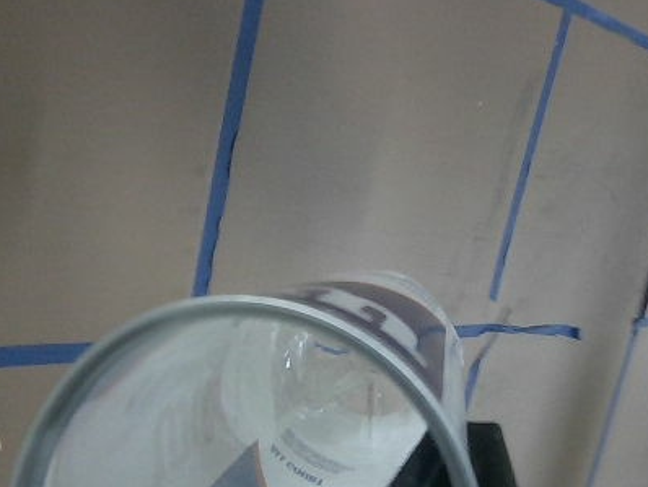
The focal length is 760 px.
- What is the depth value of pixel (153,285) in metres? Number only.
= 0.382
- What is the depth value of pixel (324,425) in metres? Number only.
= 0.263
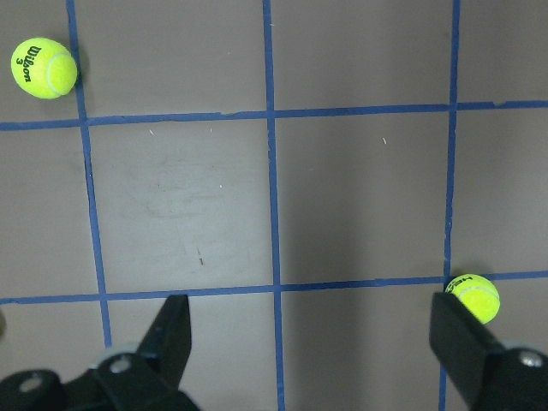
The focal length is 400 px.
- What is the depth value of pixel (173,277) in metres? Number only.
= 0.549
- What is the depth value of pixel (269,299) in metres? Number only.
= 0.560
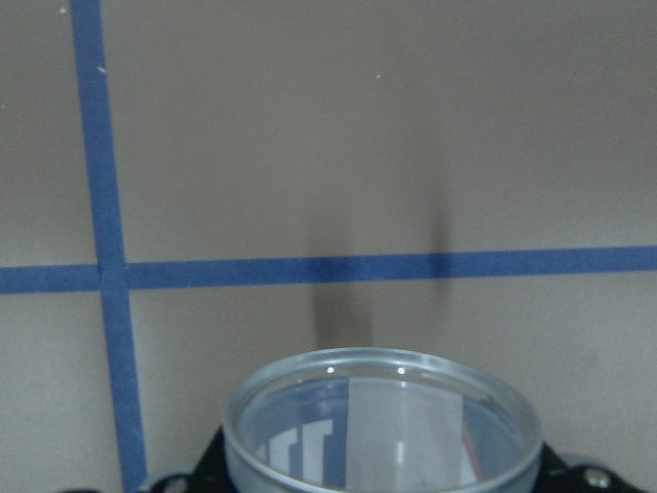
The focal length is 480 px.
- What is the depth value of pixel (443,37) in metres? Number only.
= 0.170
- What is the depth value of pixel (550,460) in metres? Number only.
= 0.110
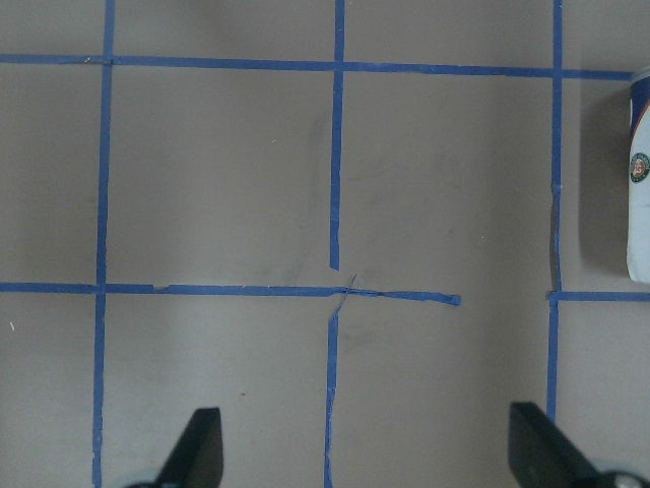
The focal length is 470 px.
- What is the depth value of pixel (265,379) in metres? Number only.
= 0.500
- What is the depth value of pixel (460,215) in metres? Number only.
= 0.505
